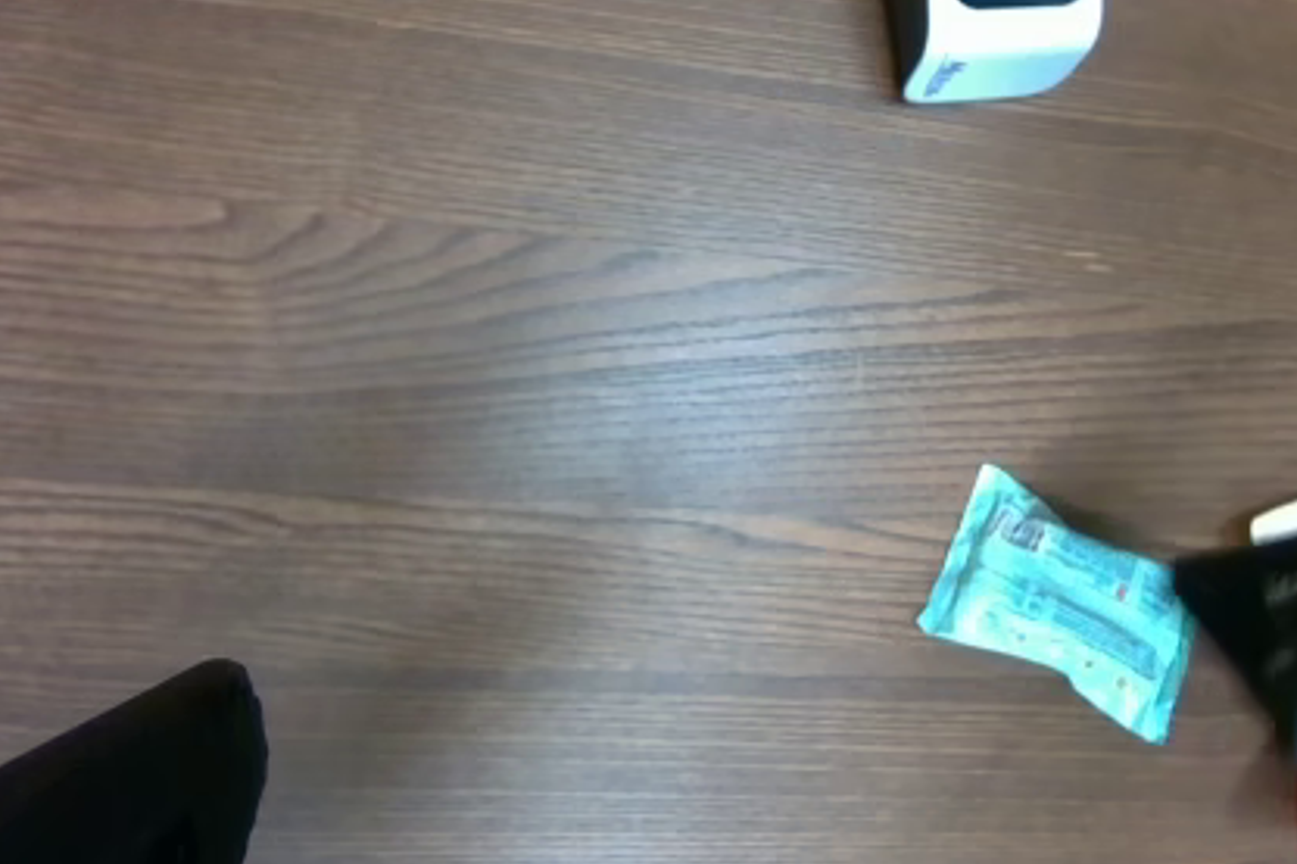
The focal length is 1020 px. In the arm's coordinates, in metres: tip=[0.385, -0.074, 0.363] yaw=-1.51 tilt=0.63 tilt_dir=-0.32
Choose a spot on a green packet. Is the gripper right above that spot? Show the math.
Green packet: pixel (1042, 597)
Spot straight below the gripper: (559, 538)
Offset right in the picture ≈ 0.232 m
Offset up in the picture ≈ -0.028 m
Picture right, in the arm's axes = (cos(yaw), sin(yaw)) = (cos(-1.51), sin(-1.51)) = (0.061, -0.998)
Picture up, in the arm's axes = (-sin(yaw), cos(yaw)) = (0.998, 0.061)
Move = offset right × picture right + offset up × picture up = 0.232 × (0.061, -0.998) + (-0.028) × (0.998, 0.061) = (-0.014, -0.233) m
Target = tip + move = (0.385, -0.074) + (-0.014, -0.233) = (0.371, -0.307) m
Distance to move = √((-0.014)² + (-0.233)²) = 0.233 m
Lined up (within 0.02 m)? 0.233 ≥ 0.02, so no
